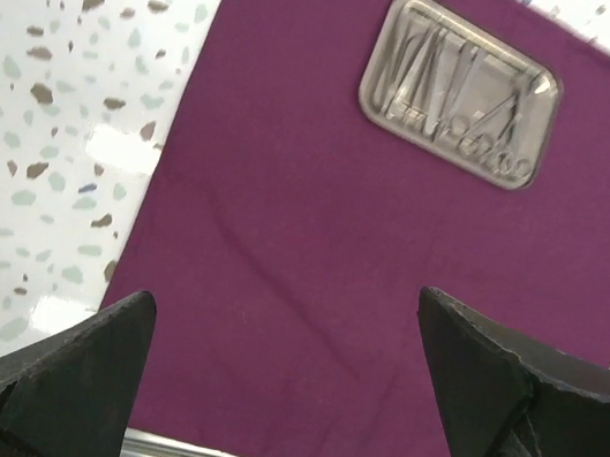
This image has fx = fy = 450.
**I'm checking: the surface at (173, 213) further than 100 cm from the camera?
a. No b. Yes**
a. No

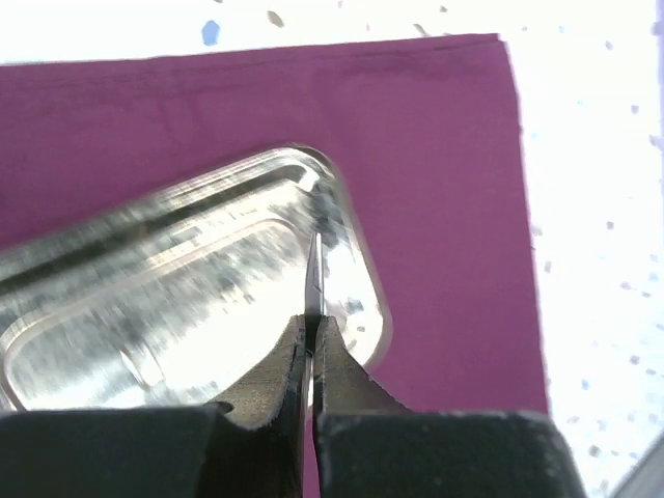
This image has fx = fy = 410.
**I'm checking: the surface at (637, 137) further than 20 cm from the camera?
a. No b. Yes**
b. Yes

